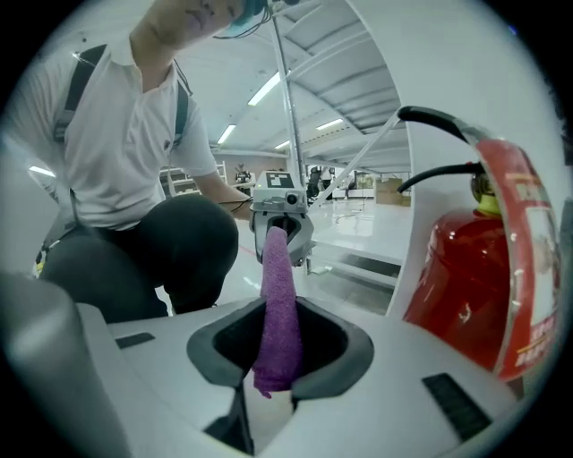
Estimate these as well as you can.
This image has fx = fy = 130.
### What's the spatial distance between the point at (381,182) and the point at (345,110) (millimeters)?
Roughly 1319 mm.

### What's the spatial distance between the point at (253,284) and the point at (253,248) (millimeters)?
Roughly 510 mm.

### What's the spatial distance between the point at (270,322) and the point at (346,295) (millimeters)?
Roughly 537 mm.

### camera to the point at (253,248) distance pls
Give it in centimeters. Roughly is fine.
Approximately 115 cm.

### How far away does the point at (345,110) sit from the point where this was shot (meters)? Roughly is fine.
It's 0.74 m away.

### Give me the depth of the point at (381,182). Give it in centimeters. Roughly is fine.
Around 163 cm.

